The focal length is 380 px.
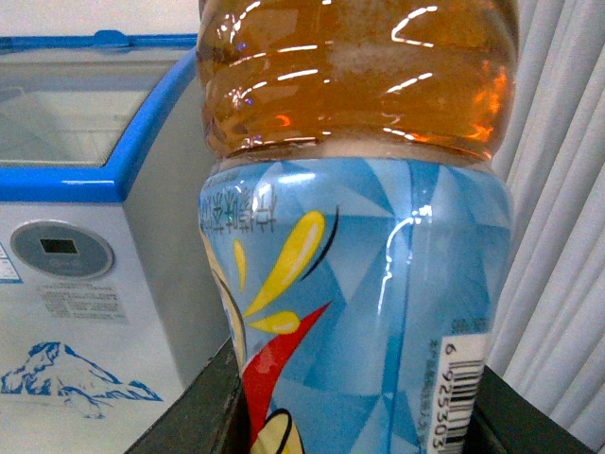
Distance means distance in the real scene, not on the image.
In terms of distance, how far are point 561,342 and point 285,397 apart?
411 mm

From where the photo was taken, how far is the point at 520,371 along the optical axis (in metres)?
0.441

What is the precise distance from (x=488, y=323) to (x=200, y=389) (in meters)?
0.052

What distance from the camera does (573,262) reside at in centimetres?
34.8

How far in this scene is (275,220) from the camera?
0.199 ft

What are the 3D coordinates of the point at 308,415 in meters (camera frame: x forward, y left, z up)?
(0.062, -0.001, -0.030)

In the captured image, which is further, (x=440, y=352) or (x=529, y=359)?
(x=529, y=359)

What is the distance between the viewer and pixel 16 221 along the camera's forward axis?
1.232 feet

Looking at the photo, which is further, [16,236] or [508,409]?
[16,236]

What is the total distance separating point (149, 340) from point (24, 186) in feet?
0.733

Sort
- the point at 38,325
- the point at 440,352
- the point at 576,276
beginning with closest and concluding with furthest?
the point at 440,352, the point at 576,276, the point at 38,325

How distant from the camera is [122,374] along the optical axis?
507 millimetres

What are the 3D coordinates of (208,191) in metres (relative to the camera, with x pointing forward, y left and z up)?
(0.072, 0.018, 0.008)

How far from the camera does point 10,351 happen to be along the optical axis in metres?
0.487

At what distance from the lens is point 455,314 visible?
6.1 centimetres

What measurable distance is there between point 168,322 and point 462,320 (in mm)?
464

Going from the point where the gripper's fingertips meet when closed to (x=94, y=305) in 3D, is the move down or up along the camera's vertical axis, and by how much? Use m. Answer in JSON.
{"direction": "down", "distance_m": 0.065}

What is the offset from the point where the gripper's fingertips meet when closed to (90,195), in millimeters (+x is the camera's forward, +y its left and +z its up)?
(258, 211, 57)

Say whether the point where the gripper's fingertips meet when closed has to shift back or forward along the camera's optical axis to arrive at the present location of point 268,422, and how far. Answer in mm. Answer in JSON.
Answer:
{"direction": "back", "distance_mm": 36}

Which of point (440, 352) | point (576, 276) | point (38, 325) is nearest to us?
point (440, 352)

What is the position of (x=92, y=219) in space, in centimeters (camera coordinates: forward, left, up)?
(37.2, 21.0, 1.2)

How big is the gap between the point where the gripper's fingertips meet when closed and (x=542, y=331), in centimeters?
39.8

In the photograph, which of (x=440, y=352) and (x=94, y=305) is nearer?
(x=440, y=352)

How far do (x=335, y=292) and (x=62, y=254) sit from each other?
1.400ft

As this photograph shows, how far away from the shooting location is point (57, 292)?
0.427 metres

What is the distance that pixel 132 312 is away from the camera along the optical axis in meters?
0.442

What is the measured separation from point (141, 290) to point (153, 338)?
0.080 meters
